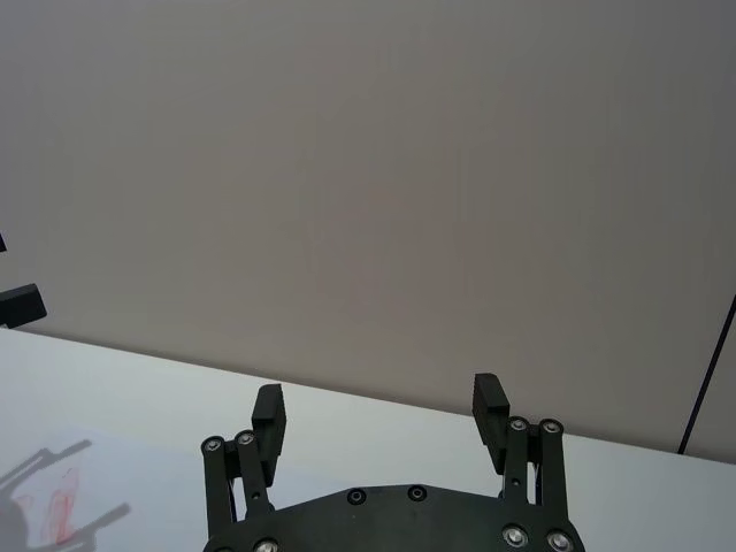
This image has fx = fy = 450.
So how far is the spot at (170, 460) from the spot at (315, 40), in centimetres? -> 35.1 centimetres
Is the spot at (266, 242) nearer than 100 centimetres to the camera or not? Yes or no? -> yes
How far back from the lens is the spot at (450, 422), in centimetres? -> 42.1 centimetres
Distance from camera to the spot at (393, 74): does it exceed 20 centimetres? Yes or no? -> yes
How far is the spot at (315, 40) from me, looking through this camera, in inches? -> 13.5 inches
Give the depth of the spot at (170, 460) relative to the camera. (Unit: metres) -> 0.363 metres
